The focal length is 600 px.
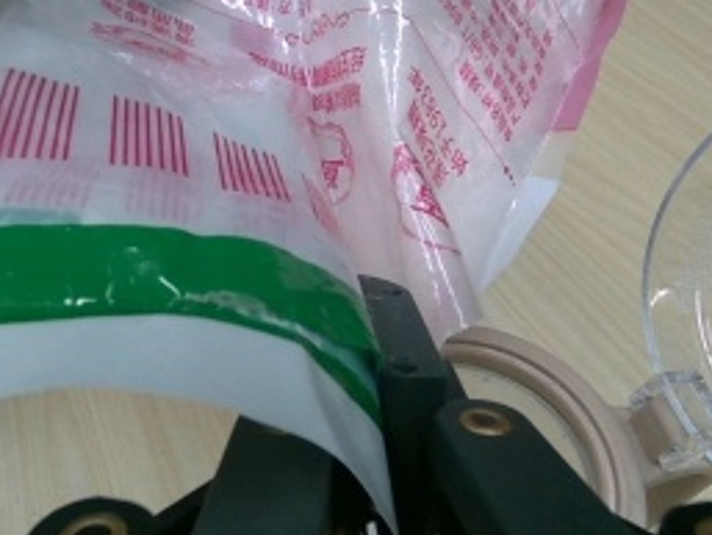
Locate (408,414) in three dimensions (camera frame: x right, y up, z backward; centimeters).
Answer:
(0.7, -2.0, -8.0)

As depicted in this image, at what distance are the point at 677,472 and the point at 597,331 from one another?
13.0 centimetres

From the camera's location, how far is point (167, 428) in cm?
24.1

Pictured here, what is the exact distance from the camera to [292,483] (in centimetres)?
6.3

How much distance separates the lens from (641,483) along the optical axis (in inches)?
5.70

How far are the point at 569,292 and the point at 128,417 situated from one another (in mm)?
207

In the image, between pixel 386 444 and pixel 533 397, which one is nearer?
pixel 386 444

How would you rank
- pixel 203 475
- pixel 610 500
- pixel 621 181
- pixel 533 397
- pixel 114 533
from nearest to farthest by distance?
1. pixel 114 533
2. pixel 610 500
3. pixel 533 397
4. pixel 203 475
5. pixel 621 181

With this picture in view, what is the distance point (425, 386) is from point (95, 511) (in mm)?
43

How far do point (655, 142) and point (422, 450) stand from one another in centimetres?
33.6

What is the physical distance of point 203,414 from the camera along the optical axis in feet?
0.81

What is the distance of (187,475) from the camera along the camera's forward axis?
0.23 m

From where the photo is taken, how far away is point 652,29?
43.3 centimetres

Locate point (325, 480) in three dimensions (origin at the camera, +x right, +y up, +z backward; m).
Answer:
(-0.003, -0.023, -0.064)

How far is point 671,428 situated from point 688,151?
0.849 ft

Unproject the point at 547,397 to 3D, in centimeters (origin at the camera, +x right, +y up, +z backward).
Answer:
(4.9, -3.4, -16.0)

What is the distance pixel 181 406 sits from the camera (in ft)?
0.81

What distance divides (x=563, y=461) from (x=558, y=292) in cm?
23.3

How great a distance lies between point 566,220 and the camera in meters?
0.32

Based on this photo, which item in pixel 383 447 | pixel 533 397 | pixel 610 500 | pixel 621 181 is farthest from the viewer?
pixel 621 181

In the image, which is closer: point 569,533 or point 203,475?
point 569,533

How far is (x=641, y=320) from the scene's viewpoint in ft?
0.93

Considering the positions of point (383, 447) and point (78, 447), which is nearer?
point (383, 447)
